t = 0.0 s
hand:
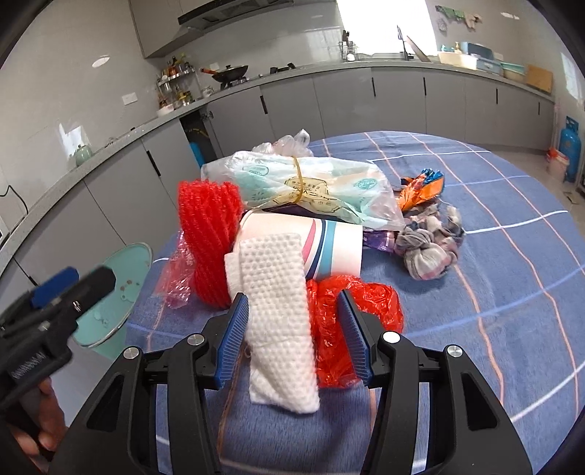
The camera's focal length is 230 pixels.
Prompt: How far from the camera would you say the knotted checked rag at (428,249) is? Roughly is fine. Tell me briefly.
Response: About 0.14 metres.

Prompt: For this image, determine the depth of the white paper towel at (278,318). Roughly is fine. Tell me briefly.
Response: About 0.12 metres from the camera.

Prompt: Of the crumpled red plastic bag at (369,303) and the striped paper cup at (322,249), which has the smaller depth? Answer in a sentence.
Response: The crumpled red plastic bag is nearer.

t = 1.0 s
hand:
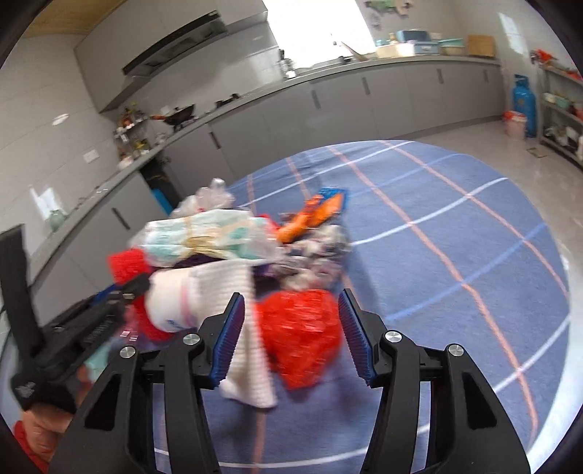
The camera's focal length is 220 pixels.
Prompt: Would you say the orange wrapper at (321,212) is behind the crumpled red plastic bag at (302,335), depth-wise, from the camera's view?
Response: Yes

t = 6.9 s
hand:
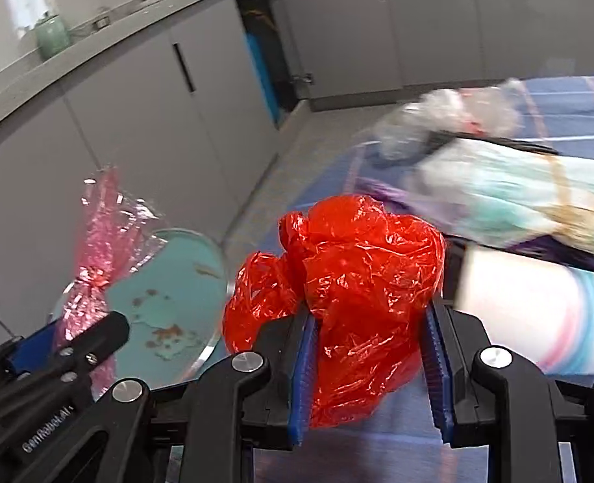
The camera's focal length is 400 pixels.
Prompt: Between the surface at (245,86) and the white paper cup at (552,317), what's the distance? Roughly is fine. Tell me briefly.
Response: Just about 1.32 metres.

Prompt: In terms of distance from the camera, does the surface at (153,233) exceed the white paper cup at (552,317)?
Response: Yes

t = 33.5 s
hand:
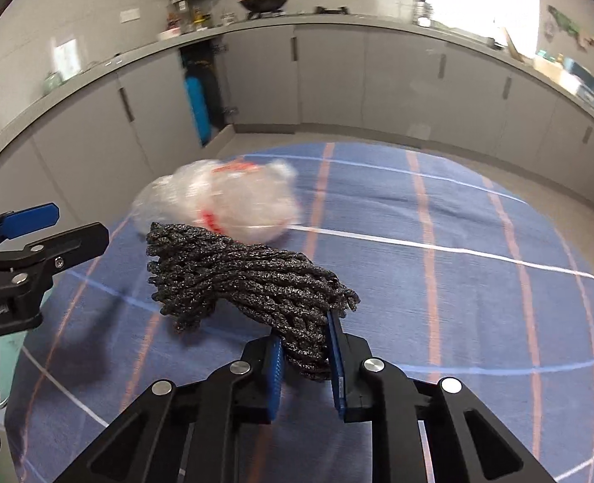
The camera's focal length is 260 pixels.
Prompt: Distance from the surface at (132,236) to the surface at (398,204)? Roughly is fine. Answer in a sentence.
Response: It comes to 0.23 metres.

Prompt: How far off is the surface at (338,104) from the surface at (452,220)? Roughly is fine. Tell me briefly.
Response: About 1.41 metres apart.

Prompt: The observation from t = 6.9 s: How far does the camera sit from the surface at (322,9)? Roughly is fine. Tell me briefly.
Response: Approximately 1.51 metres.

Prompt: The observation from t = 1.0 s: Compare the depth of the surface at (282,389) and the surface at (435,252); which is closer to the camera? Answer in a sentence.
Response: Pretty sure it's the surface at (282,389).

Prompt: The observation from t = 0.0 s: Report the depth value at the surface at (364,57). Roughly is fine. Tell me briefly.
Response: 1.48 metres, roughly.

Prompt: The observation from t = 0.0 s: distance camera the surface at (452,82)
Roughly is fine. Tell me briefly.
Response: 1.07 metres from the camera.

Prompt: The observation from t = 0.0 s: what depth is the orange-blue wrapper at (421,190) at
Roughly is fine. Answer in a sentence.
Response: The orange-blue wrapper at (421,190) sits about 0.21 metres away.

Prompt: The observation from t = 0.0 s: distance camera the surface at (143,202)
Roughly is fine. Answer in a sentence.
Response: Its depth is about 0.85 metres.

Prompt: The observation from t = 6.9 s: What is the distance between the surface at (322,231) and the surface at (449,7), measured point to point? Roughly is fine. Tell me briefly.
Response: ~1.65 metres

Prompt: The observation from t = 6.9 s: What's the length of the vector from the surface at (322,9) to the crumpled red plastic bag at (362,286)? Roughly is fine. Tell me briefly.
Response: Best guess: 1.72 metres.

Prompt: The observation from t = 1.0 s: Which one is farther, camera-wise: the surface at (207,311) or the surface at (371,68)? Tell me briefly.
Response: Farther: the surface at (371,68)

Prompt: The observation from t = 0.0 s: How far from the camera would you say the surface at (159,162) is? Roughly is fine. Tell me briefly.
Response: Roughly 0.95 metres from the viewpoint.

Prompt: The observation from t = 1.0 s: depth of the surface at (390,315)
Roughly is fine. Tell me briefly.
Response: About 0.15 metres from the camera.

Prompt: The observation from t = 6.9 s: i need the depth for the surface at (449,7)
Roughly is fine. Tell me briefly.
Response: Maybe 1.34 metres.

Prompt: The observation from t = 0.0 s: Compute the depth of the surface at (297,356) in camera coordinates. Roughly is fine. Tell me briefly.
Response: Roughly 0.11 metres from the viewpoint.

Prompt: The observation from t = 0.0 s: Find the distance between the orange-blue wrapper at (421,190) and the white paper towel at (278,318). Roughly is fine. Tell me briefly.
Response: About 0.20 metres apart.

